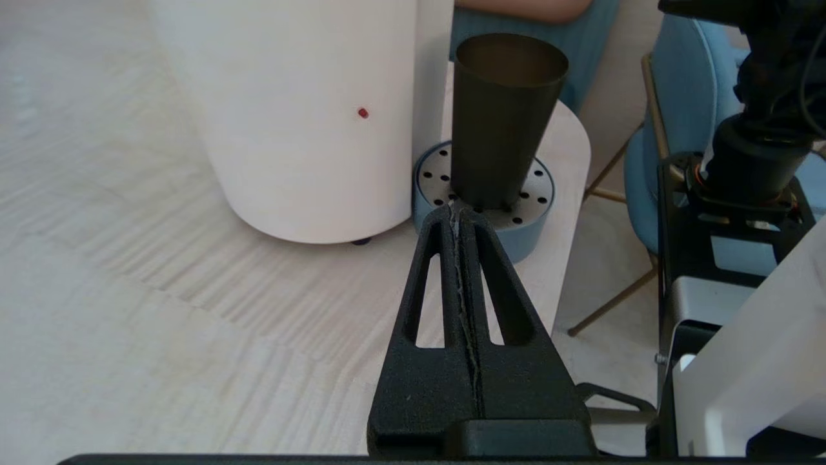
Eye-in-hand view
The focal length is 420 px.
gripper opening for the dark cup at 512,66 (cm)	6.3
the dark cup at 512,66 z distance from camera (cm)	30.7
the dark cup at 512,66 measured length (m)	0.126
